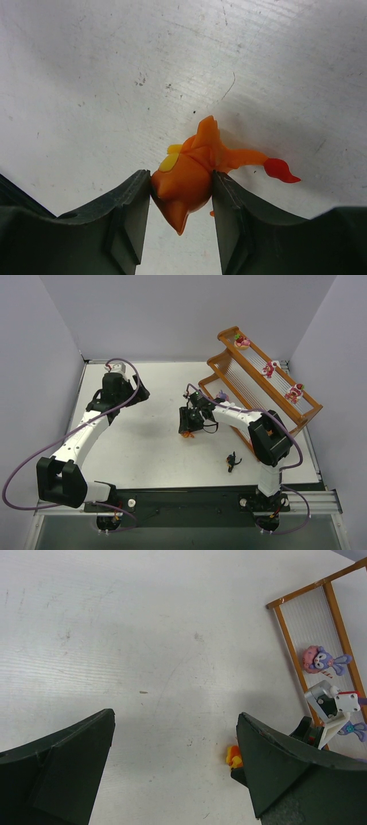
Q1. the camera and the orange toy at pixel (234, 757) less than 90 centimeters apart? Yes or no?
A1. yes

Q2. Estimate depth: the spot at (212, 646).
A2. 38.5 centimeters

Q3. Which is farther out, the spot at (88, 584) or the spot at (298, 679)?
A3. the spot at (298, 679)

Q4. please estimate depth for the spot at (347, 576)
A4. 53.9 centimeters

